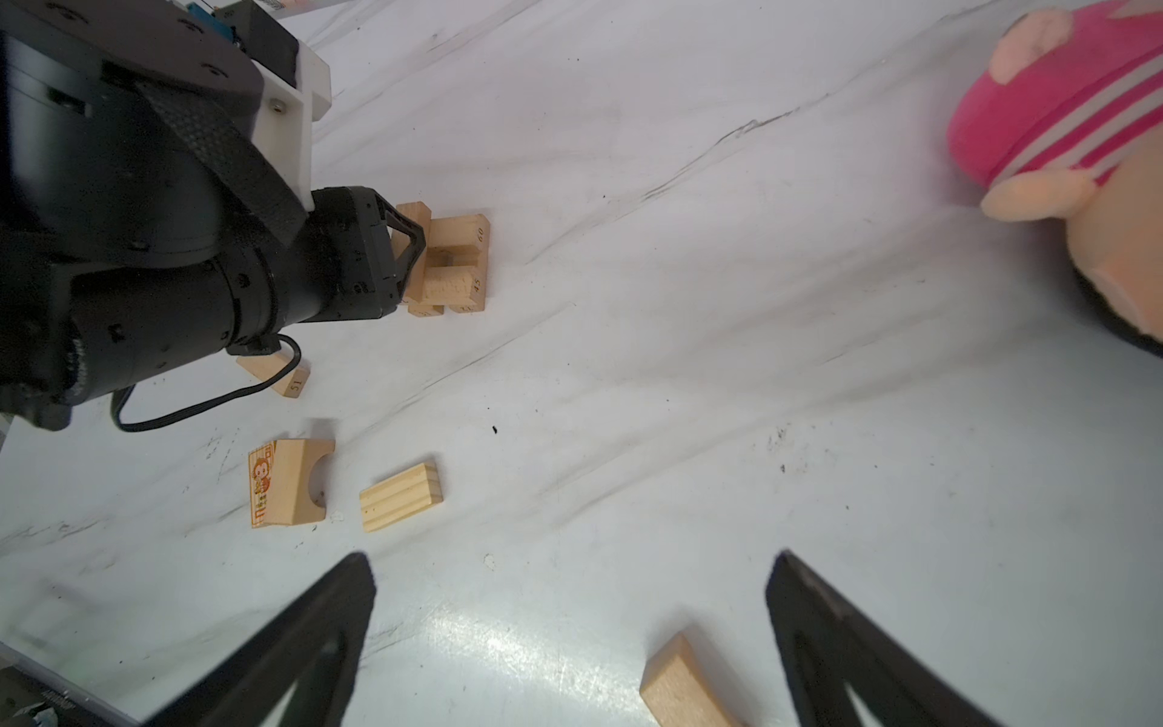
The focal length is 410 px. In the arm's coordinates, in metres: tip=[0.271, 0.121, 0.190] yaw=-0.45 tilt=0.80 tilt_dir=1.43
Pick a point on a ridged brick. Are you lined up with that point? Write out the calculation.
Ridged brick: at (400, 497)
Going straight down, the gripper lands at: (647, 508)
Error right in the picture: about -0.176 m
Error up in the picture: about 0.006 m
Picture right, in the arm's axes = (cos(yaw), sin(yaw)) = (cos(-0.45), sin(-0.45)) = (0.900, -0.435)
Picture up, in the arm's axes = (-sin(yaw), cos(yaw)) = (0.435, 0.900)
Move = error right * picture right + error up * picture up = -0.176 * (0.900, -0.435) + 0.006 * (0.435, 0.900) = (-0.156, 0.082) m
New position = tip + move = (0.271, 0.121) + (-0.156, 0.082) = (0.115, 0.203) m
Distance to move = sqrt((-0.156)^2 + 0.082^2) = 0.176 m
Lined up (within 0.02 m)? 0.176 >= 0.02, so no
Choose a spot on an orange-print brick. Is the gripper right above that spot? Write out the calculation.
Orange-print brick: at (261, 484)
Going straight down, the gripper lands at: (647, 508)
Error right in the picture: about -0.313 m
Error up in the picture: about 0.013 m
Picture right, in the arm's axes = (cos(yaw), sin(yaw)) = (cos(-0.45), sin(-0.45)) = (0.900, -0.435)
Picture up, in the arm's axes = (-sin(yaw), cos(yaw)) = (0.435, 0.900)
Move = error right * picture right + error up * picture up = -0.313 * (0.900, -0.435) + 0.013 * (0.435, 0.900) = (-0.276, 0.148) m
New position = tip + move = (0.271, 0.121) + (-0.276, 0.148) = (-0.005, 0.269) m
Distance to move = sqrt((-0.276)^2 + 0.148^2) = 0.313 m
Lined up (within 0.02 m)? 0.313 >= 0.02, so no
